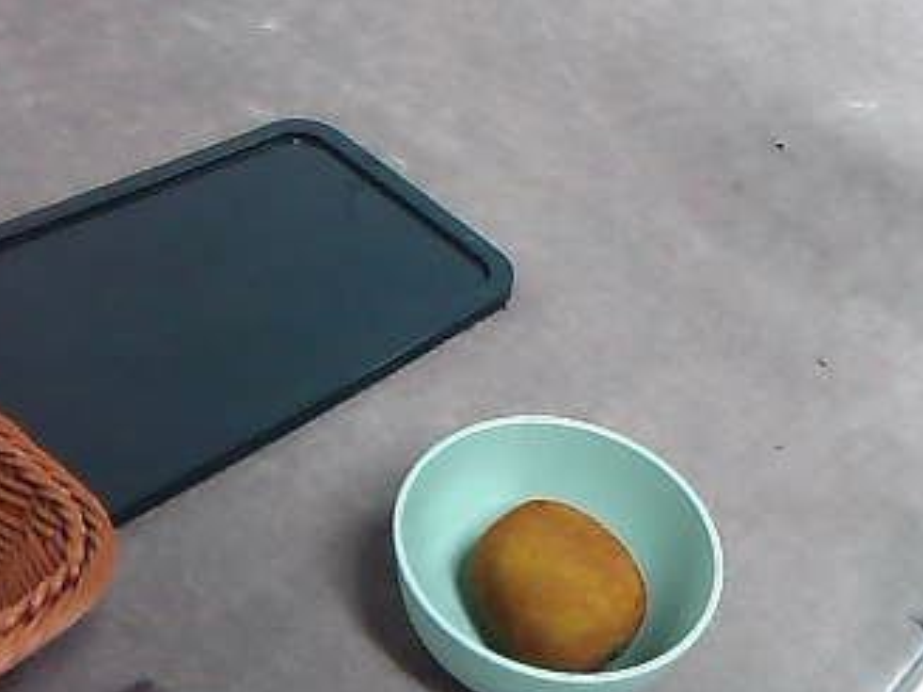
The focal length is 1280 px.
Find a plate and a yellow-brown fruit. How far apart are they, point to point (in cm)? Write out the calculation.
Plate: at (193, 306), depth: about 56.6 cm
Yellow-brown fruit: at (554, 583), depth: about 45.9 cm
Difference in the image plane: about 19.9 cm
Depth difference = 56.6 - 45.9 = 10.7 cm
Straight-line distance = sqrt(difference in the image plane^2 + depth difference^2) = sqrt(19.9^2 + 10.7^2) = 22.6 cm
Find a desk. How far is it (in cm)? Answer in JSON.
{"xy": [856, 235], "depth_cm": 75.2}
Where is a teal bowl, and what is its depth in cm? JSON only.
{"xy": [441, 571], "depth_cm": 48.7}
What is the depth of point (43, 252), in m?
0.565
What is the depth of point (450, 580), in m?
0.487
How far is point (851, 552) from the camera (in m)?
0.571
